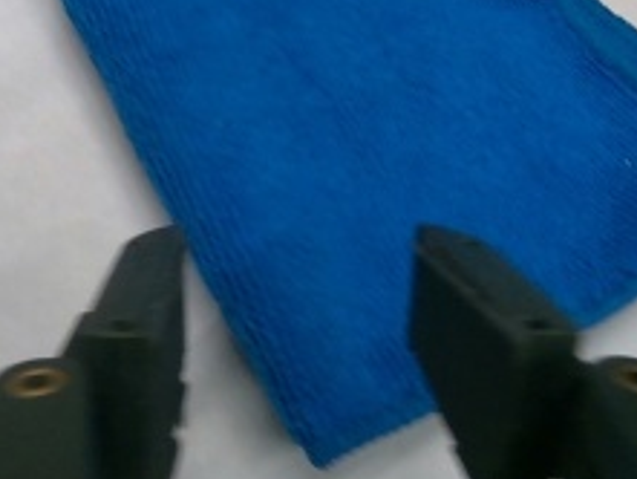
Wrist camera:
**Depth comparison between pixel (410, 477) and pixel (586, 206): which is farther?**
pixel (586, 206)

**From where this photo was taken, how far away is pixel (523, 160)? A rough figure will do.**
roughly 187 mm

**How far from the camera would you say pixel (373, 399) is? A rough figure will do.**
roughly 127 mm

